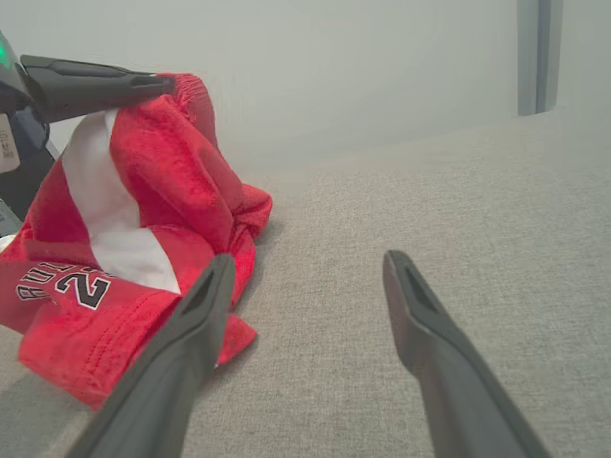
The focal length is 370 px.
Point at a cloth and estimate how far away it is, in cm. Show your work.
Position in the image: (145, 207)
Opposite edges: (6, 325), (225, 161)
Span in pixels = sqrt((225 - 6)^2 + (325 - 161)^2) = 274 px
Physical span ≈ 15.9 cm
Distance = focal length * physical span / span in pixels = 370 * 15.9 / 274 = 21.5 cm
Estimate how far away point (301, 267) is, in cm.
25.6
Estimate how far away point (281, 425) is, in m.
0.171
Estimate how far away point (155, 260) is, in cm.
21.1
